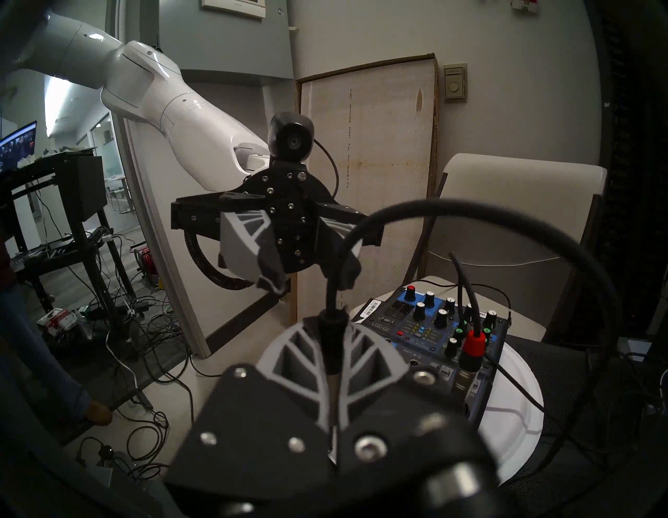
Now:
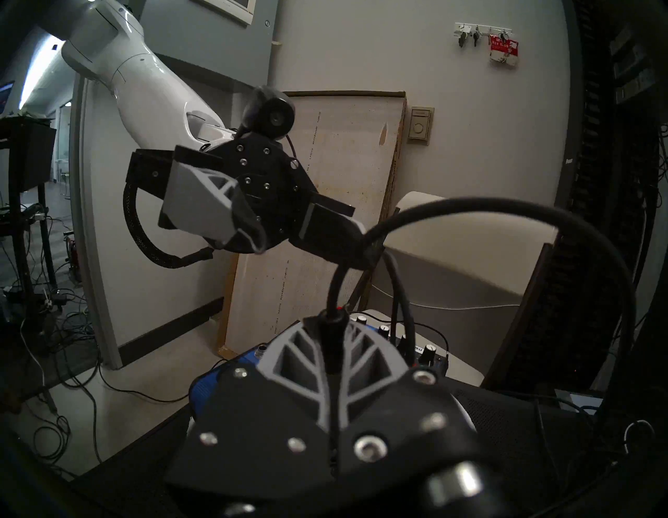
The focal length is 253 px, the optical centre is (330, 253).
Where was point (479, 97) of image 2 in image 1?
[509, 47]
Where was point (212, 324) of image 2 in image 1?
[283, 305]
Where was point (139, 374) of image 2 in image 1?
[227, 359]
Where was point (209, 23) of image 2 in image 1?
[226, 27]
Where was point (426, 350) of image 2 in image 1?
[488, 315]
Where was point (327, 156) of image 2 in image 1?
[365, 131]
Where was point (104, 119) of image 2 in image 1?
[152, 141]
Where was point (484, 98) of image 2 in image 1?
[514, 48]
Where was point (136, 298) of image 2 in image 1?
[214, 293]
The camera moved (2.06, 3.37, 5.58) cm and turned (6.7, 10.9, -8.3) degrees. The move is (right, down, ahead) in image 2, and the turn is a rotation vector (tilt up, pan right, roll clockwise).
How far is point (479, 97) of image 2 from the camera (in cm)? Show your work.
Same point in image 1: (509, 47)
Lens distortion: too large to triangulate
Depth ~ 84.1 cm
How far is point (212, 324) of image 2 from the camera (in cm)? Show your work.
Same point in image 1: (283, 305)
Lens distortion: small
Without the rotation = (283, 305) rotated by (-6.7, -10.9, 8.3) degrees = (218, 329)
Disparity in x = 218 - 212 = 6 px, too small to triangulate
Depth ~ 139.2 cm
